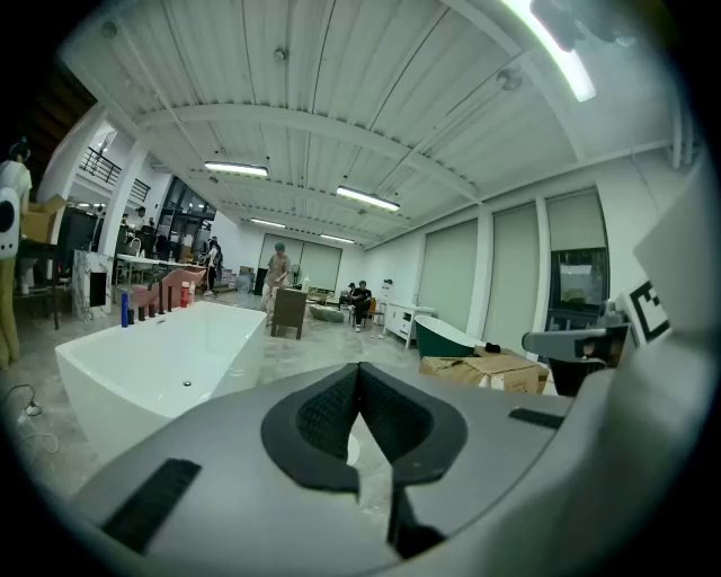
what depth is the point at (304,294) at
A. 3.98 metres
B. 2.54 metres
B
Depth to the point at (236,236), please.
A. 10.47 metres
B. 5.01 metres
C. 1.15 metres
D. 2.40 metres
B
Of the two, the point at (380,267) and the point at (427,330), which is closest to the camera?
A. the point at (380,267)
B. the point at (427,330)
B
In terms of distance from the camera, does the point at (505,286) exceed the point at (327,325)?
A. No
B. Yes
A
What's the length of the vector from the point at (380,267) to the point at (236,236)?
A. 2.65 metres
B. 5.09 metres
B
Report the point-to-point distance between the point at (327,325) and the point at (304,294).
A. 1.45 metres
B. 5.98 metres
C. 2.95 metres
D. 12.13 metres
A
